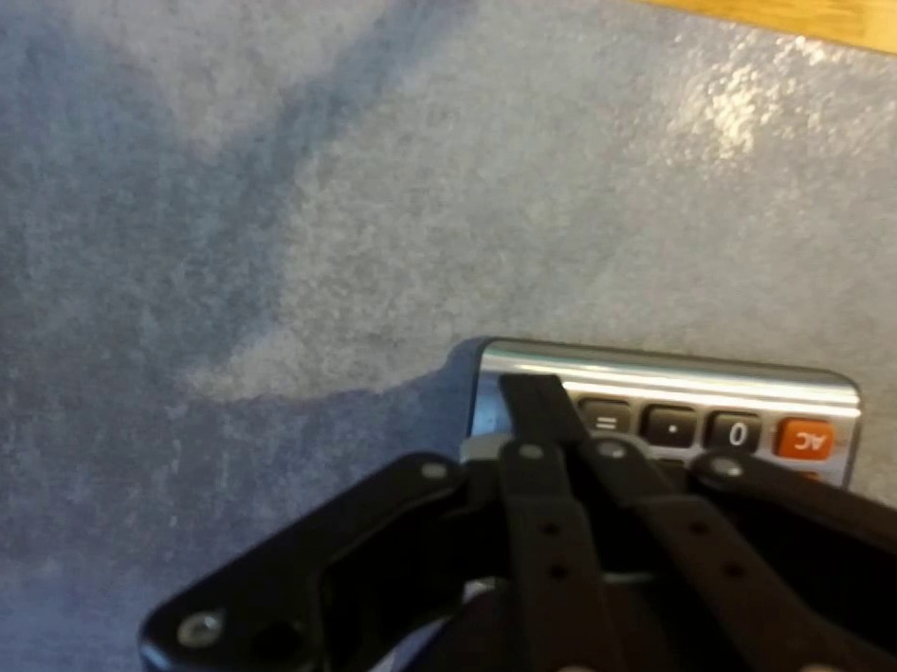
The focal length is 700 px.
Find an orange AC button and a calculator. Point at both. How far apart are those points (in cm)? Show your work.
Orange AC button: pixel (806, 434), depth ≈ 17.9 cm
Calculator: pixel (697, 404), depth ≈ 17.7 cm
Difference in the image plane ≈ 3.0 cm
Depth difference = 17.9 − 17.7 = 0.2 cm
Distance = √(difference in the image plane² + depth difference²) = √(3.0² + 0.2²) = 3.0 cm
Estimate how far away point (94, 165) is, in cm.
16.8
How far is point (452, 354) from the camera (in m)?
0.183
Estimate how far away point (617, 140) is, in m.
0.171
